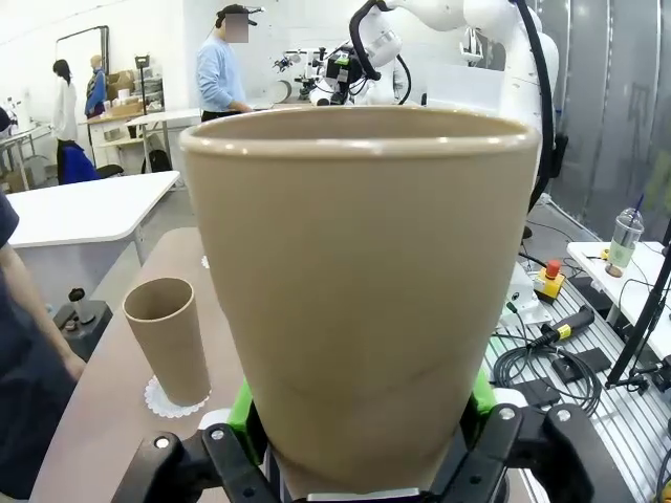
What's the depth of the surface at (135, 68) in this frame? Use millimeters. About 4186 millimeters.
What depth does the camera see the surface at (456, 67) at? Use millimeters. It's roughly 2065 millimeters from the lens.
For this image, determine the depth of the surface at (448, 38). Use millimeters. Its depth is about 4761 millimeters.
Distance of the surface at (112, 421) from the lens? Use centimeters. Estimated at 41.0 centimeters.
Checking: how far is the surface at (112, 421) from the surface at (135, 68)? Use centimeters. Approximately 525.0 centimeters.
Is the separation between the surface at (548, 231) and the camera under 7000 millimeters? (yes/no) Yes
